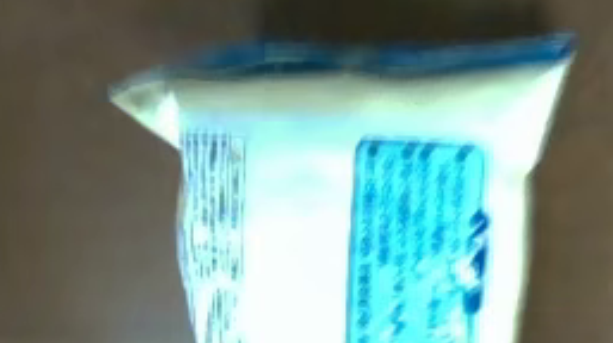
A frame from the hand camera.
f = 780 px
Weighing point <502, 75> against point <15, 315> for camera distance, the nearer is point <502, 75>.
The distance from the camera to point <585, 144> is 20.1 cm.
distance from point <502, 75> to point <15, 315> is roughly 28.6 cm
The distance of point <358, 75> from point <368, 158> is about 2.1 cm.
